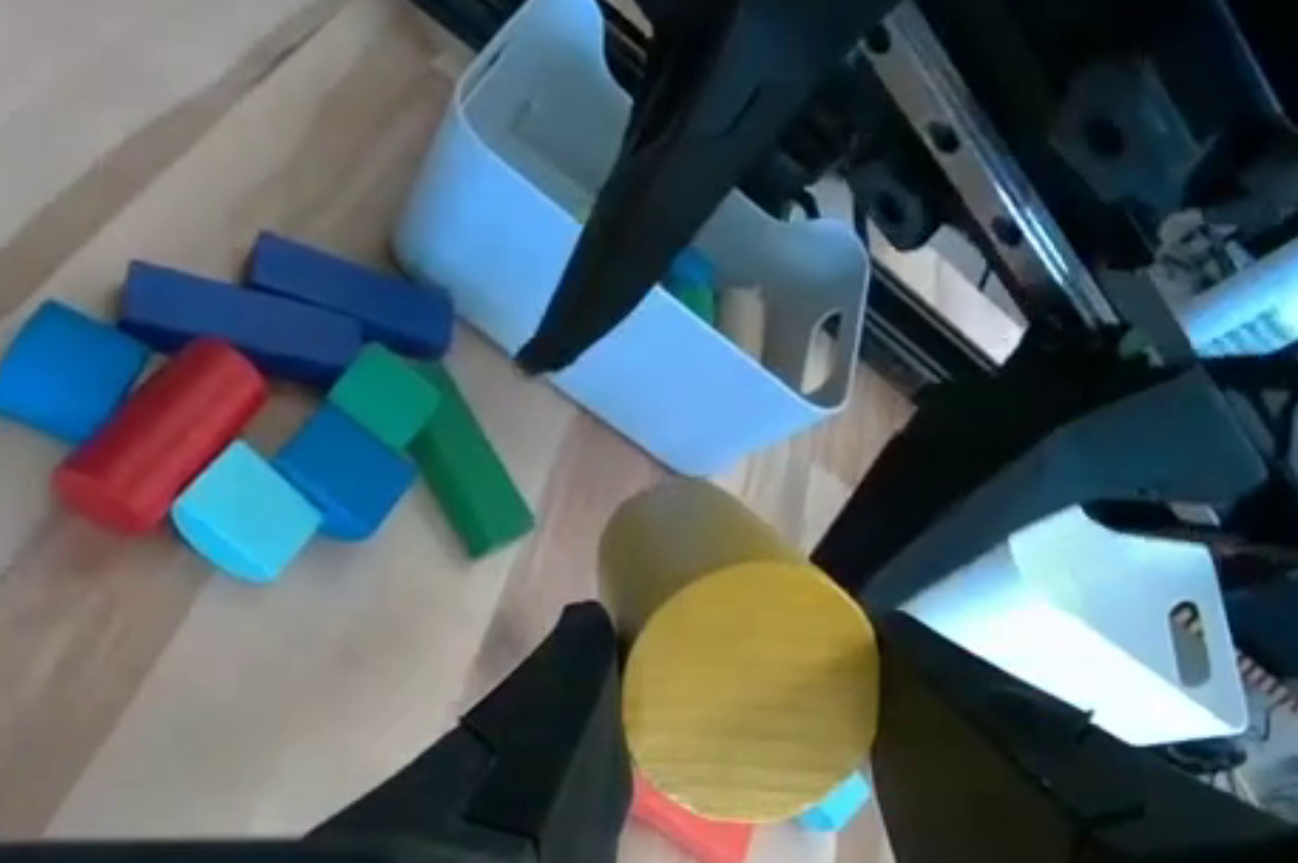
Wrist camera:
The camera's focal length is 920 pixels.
> Select right or left: which side of the blue block @ (66, 370) is the yellow wooden cylinder @ (748, 696) on in the image?
1) left 2) right
2) right
> quick one: does the yellow wooden cylinder @ (748, 696) move right or left to get to the red cylinder @ (149, 452)?
1) left 2) right
1) left
> Tell me the move, in the camera's own directions (left/right, up/down, forward/back), that brings the green block @ (382, 390) to where the blue block @ (66, 370) is.
1) right 8cm, up 0cm, back 5cm 2) left 8cm, up 0cm, back 5cm
2) left 8cm, up 0cm, back 5cm
> With the camera as the reference point, is the yellow wooden cylinder @ (748, 696) farther or closer than the green block @ (382, 390)?
1) closer 2) farther
1) closer
> is the green block @ (382, 390) more than 2cm across
1) Yes 2) No
1) Yes
> To get the blue block @ (66, 370) onto the yellow wooden cylinder @ (748, 696), is the required image direction down or up?
1) down 2) up
1) down
> Would carrying the red cylinder @ (149, 452) to the yellow wooden cylinder @ (748, 696) move it farther from the camera or closer to the camera?
1) closer 2) farther
1) closer
> If the robot picked up the red cylinder @ (149, 452) and carried it over to the yellow wooden cylinder @ (748, 696), would it move up or down in the image?
1) down 2) up
1) down
